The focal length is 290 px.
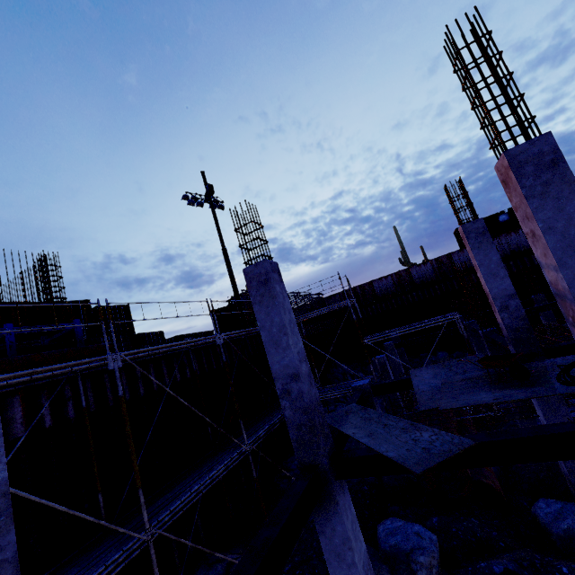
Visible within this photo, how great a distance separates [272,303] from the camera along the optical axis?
19.6 feet

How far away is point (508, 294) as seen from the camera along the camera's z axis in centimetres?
839

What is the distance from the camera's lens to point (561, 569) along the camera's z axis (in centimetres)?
615

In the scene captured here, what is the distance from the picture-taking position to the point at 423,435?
527 centimetres

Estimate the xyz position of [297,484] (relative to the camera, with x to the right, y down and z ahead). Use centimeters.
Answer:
(18, 340, 496)

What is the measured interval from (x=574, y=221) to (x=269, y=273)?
16.1ft

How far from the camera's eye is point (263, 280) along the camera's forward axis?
6094 millimetres

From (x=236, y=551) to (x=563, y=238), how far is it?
1176 centimetres

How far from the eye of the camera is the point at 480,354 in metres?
9.62

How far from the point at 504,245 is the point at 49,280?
33.7 m

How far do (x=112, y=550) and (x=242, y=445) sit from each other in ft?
13.8

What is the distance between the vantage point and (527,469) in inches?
421

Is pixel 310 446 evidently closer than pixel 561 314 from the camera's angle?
Yes

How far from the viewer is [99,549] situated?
6.20 m

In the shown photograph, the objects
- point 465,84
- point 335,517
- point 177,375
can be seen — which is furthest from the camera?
point 177,375

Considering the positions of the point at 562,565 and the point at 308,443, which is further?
the point at 562,565

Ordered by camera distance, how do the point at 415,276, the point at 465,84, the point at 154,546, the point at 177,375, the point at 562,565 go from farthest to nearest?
the point at 415,276
the point at 177,375
the point at 154,546
the point at 562,565
the point at 465,84

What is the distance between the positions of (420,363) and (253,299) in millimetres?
21780

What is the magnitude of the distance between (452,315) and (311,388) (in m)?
8.69

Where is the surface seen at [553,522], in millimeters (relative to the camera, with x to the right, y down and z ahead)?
(7022, 6193, 7578)

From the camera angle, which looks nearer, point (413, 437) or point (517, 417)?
point (413, 437)

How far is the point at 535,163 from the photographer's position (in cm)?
424

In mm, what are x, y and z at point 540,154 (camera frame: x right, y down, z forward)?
(3715, -1960, 4223)
